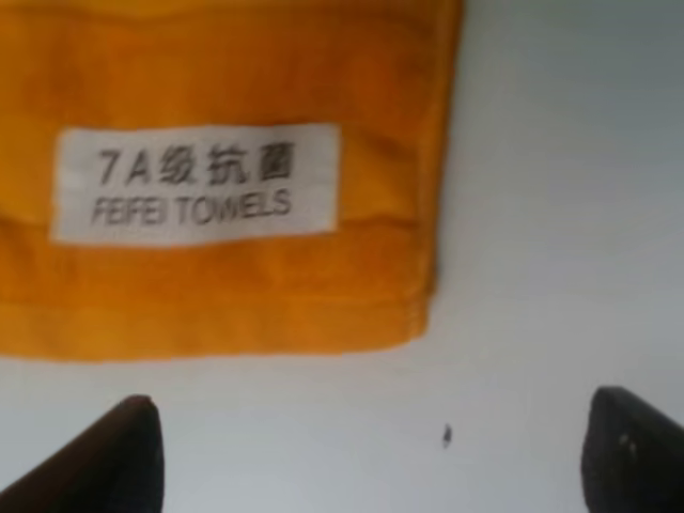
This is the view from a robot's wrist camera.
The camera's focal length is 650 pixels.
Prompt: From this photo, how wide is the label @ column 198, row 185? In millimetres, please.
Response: 34 mm

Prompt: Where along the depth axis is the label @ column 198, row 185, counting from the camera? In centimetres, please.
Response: 18.6 cm

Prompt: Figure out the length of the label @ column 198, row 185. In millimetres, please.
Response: 82 mm

